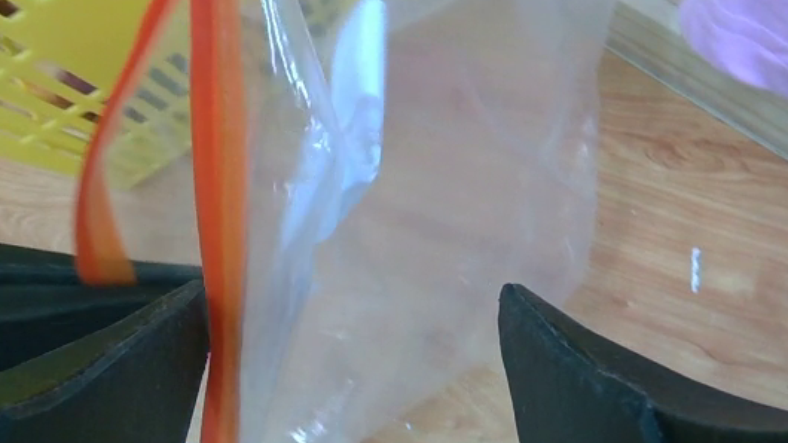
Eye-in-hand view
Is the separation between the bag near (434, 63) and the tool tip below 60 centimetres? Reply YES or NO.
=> YES
